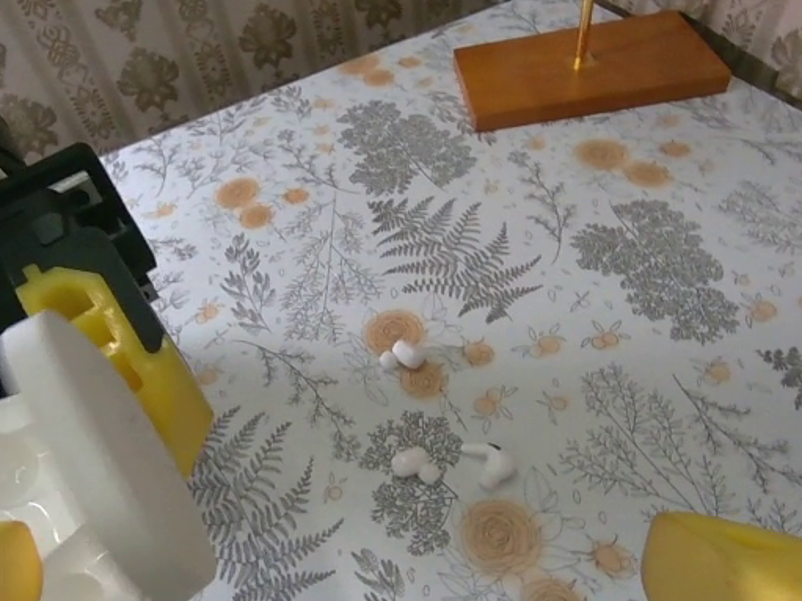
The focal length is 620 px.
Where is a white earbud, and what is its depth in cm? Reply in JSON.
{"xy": [498, 465], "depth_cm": 33.1}
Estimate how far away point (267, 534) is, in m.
0.340
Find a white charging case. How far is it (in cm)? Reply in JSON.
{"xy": [66, 457], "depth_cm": 9.6}
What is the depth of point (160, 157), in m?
0.602
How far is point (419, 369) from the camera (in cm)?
39.3
